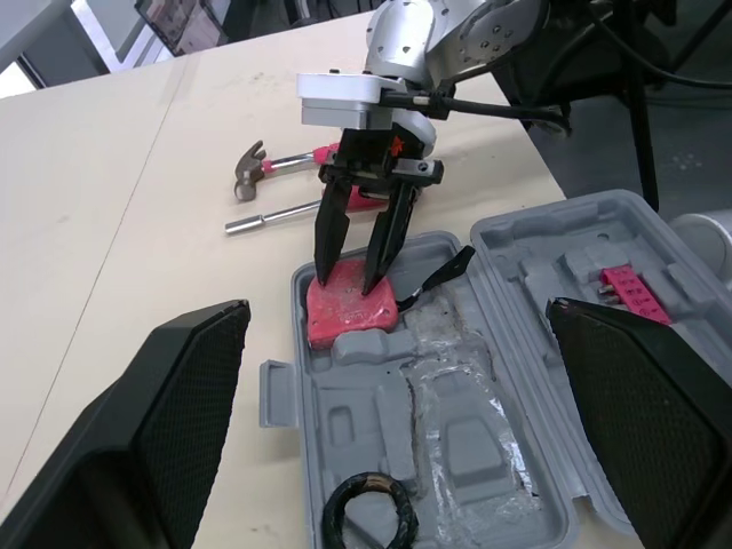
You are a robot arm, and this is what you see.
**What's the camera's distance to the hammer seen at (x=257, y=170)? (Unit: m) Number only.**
0.426

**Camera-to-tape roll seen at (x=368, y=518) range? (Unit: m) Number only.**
0.211

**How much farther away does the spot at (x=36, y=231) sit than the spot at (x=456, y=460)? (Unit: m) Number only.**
0.233

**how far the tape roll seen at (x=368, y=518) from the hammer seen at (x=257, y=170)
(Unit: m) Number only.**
0.320

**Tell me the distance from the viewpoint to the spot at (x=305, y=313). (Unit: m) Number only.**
0.303

